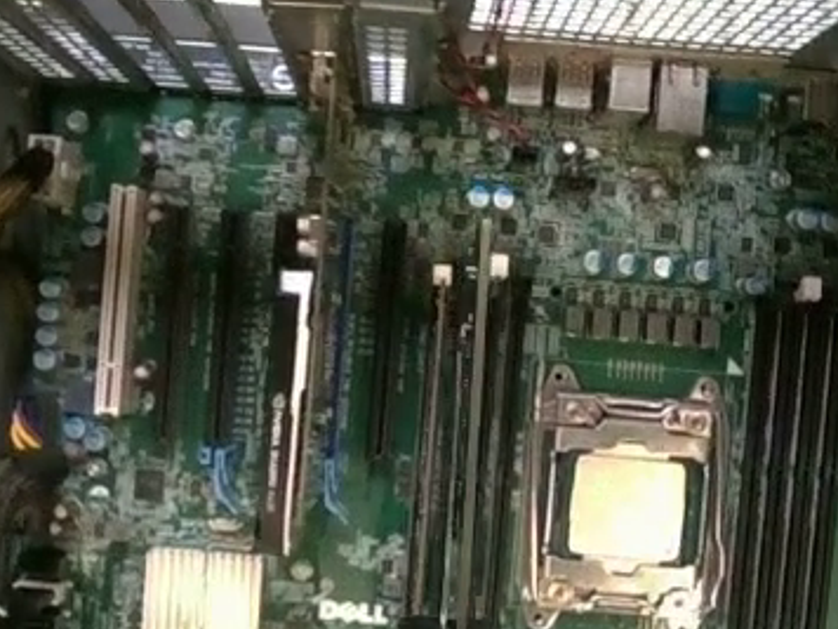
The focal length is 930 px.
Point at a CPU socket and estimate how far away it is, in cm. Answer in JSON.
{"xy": [624, 469], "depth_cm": 34.9}
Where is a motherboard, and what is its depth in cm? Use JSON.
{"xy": [304, 385], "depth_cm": 28.6}
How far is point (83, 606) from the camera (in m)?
0.359
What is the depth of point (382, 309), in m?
0.352
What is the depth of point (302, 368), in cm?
28.6
